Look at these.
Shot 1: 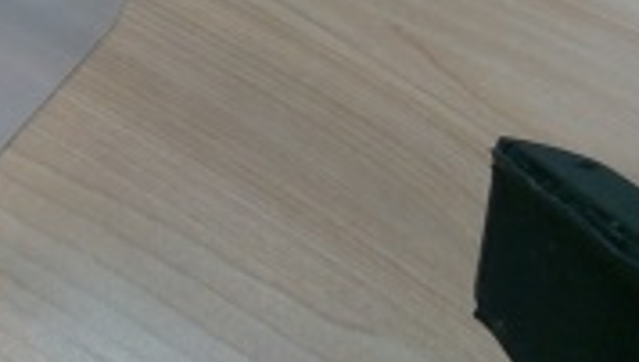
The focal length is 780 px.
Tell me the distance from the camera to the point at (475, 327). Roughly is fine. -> 0.20 m
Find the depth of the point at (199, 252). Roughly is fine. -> 0.19 m
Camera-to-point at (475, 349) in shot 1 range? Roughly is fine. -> 0.20 m
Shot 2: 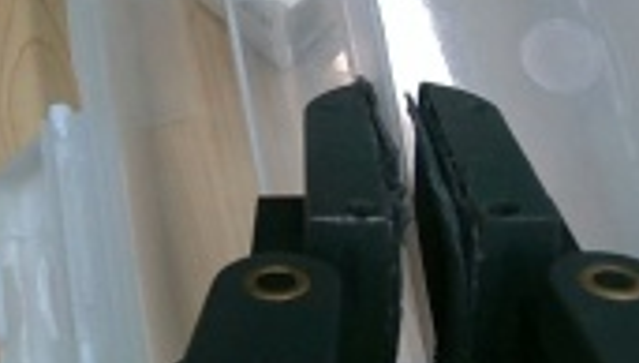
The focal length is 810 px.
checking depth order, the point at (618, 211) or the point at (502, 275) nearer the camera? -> The point at (502, 275)
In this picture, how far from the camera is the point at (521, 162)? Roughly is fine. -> 0.09 m
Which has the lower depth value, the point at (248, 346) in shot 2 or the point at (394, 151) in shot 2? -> The point at (248, 346) in shot 2
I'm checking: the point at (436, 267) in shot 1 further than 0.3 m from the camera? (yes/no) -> No
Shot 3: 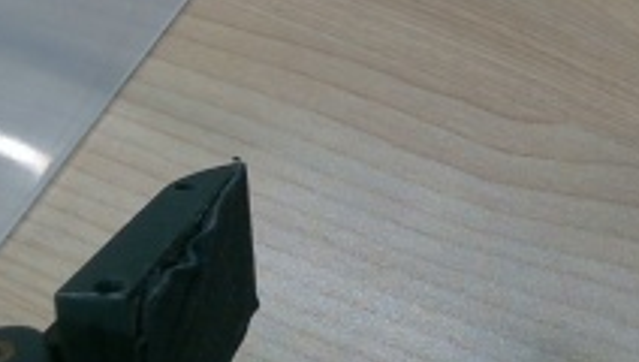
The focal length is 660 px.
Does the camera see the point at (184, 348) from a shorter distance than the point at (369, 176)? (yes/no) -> Yes
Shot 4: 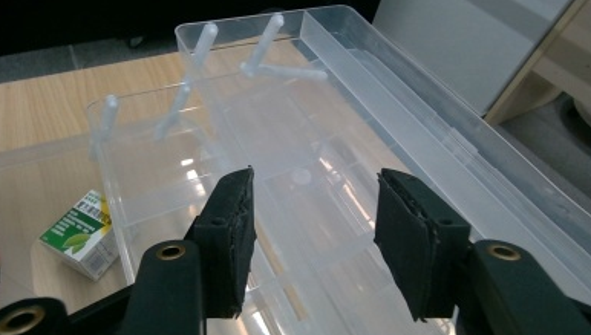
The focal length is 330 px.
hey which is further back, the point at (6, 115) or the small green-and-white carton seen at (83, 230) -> The point at (6, 115)
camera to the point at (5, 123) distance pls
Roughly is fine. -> 0.40 m
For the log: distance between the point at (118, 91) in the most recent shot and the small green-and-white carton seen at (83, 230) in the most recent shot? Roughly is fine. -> 0.26 m
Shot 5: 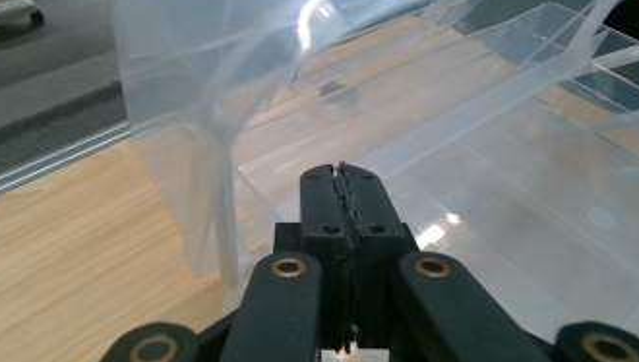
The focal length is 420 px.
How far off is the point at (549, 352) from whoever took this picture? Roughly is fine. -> 0.06 m
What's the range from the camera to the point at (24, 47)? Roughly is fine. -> 1.41 m
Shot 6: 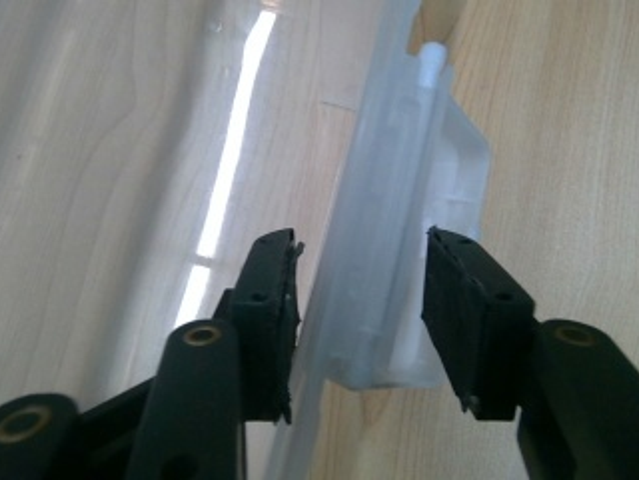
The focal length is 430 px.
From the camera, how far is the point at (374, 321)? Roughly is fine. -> 0.07 m
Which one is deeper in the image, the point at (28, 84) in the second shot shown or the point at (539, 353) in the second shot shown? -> The point at (28, 84) in the second shot shown
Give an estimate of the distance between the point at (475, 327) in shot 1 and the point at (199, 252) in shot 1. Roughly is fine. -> 0.07 m
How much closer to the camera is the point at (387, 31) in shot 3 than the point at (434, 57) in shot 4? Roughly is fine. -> 1.21 m
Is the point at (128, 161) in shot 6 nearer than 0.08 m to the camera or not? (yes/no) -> No
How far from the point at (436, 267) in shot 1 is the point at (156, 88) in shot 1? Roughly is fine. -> 0.09 m
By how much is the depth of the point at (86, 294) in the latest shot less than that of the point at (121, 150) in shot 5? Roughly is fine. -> 0.25 m
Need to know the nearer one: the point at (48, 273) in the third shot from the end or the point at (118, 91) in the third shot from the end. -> The point at (48, 273) in the third shot from the end
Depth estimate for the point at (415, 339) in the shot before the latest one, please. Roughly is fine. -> 0.07 m
